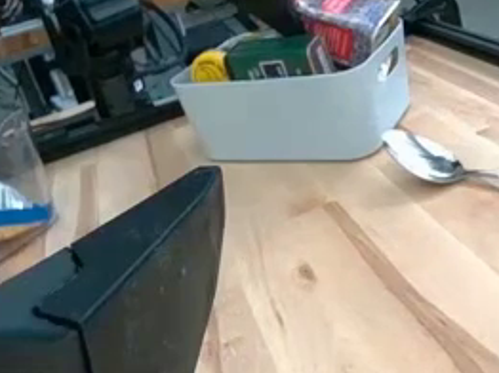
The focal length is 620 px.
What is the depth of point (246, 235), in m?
0.46
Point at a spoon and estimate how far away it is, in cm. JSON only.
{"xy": [423, 157], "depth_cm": 47.2}
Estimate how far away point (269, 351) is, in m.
0.34
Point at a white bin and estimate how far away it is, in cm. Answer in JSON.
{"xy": [305, 117], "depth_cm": 51.8}
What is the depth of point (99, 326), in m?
0.06
